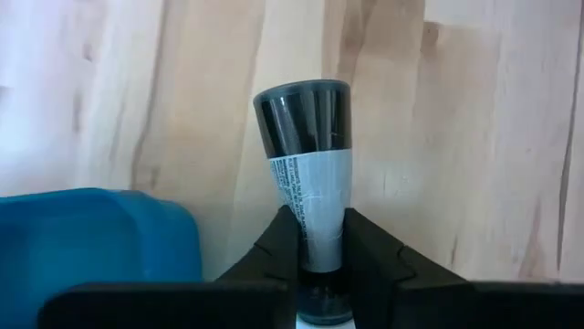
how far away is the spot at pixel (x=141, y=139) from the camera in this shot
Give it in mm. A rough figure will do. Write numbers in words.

one hundred fifty-eight millimetres

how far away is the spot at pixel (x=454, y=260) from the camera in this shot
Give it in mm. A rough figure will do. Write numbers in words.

one hundred fifty-four millimetres

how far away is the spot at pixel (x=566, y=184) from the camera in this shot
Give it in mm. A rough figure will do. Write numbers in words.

one hundred fifty-six millimetres

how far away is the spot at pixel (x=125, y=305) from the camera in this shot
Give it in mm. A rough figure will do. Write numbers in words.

thirty-five millimetres

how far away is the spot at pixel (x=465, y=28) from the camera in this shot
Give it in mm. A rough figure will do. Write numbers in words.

one hundred sixty millimetres

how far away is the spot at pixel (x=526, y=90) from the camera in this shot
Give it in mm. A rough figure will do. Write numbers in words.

one hundred fifty-nine millimetres

